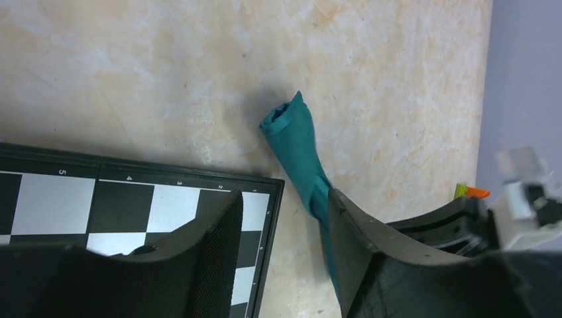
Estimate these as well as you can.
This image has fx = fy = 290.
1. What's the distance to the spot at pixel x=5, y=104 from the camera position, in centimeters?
16.9
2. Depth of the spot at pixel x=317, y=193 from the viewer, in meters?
0.306
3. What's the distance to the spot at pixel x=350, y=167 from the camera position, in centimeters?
38.4
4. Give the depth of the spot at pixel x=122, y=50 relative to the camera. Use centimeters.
20.3
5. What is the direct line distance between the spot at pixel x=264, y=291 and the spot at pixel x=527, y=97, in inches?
28.7
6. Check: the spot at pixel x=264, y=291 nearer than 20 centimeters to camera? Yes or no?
No.
